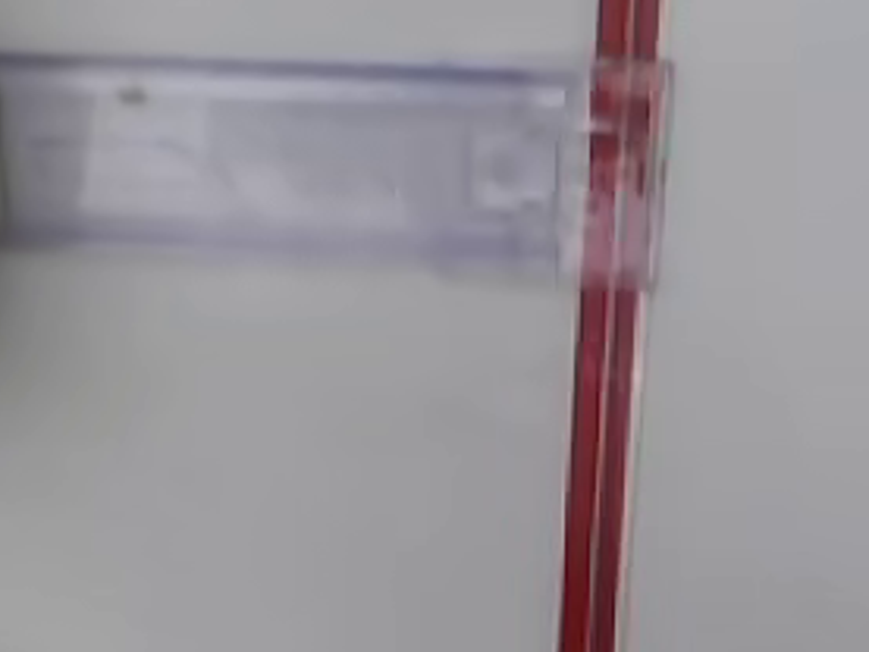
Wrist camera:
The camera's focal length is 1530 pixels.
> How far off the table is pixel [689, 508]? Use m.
0.000 m.
